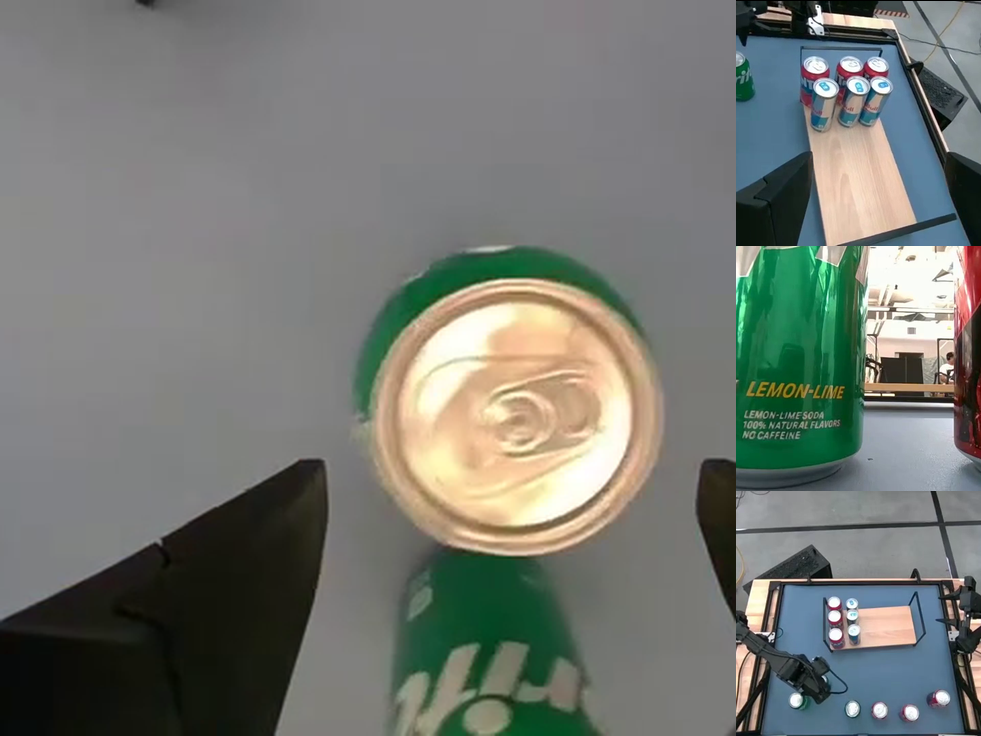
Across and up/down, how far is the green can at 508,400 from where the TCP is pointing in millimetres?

Just 0 millimetres left and 12 millimetres up.

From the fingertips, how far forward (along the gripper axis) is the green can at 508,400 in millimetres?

The green can at 508,400 is 10 millimetres ahead.

